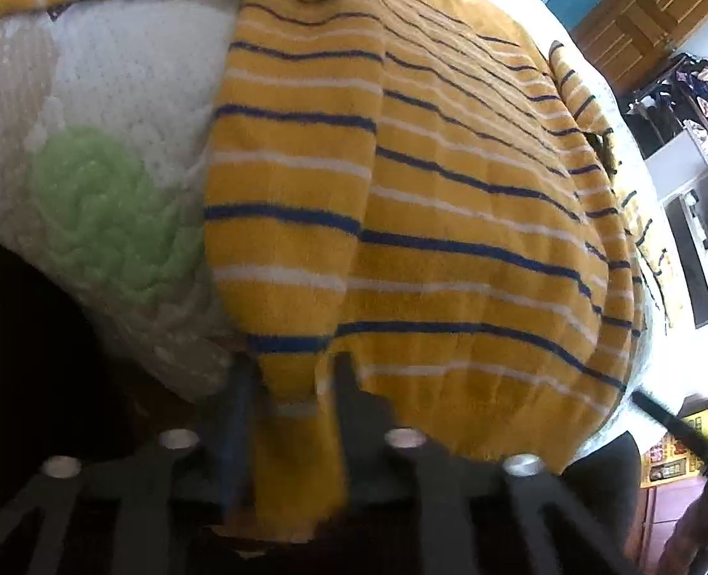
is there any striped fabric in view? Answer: Yes, there's a striped garment in view.
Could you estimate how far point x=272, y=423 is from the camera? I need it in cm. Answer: 13.8
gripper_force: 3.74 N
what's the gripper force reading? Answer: The gripper force reads 3.74 N.
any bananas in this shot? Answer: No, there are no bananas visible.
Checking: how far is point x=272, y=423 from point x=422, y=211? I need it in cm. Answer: 10.5
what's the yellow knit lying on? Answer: It's lying on a pale quilted cover with a green patch.
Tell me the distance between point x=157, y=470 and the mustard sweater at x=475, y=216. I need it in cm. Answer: 16.4
